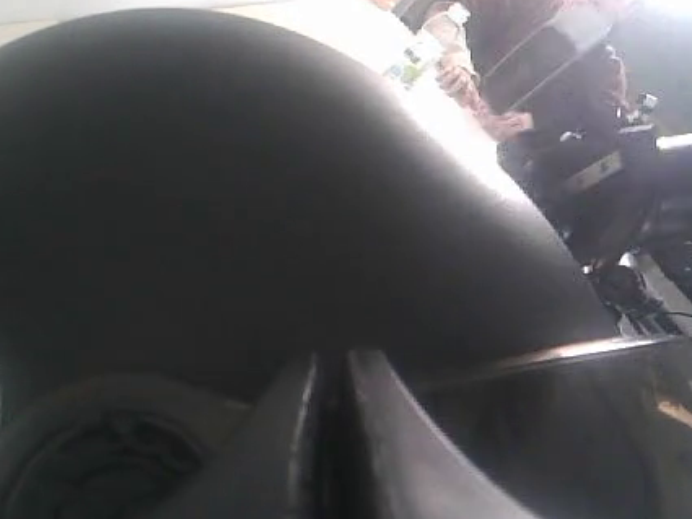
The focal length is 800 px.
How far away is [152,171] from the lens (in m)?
0.16

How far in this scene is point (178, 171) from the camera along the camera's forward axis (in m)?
0.16

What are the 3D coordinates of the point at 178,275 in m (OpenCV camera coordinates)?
(-0.032, 0.003, 0.151)

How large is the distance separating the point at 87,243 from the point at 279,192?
0.04 m

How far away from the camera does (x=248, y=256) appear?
153mm

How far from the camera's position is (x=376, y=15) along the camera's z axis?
193.8cm

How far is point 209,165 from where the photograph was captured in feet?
0.52

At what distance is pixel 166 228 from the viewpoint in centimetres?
15.4

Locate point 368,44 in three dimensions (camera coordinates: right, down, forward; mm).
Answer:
(49, -459, 1700)

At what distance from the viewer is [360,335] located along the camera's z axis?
5.92 inches

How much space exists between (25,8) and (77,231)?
797 mm

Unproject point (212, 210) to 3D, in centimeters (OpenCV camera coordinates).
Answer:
(-2.6, -1.0, 15.6)

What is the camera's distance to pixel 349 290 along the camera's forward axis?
15.3cm

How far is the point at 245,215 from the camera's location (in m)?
0.16
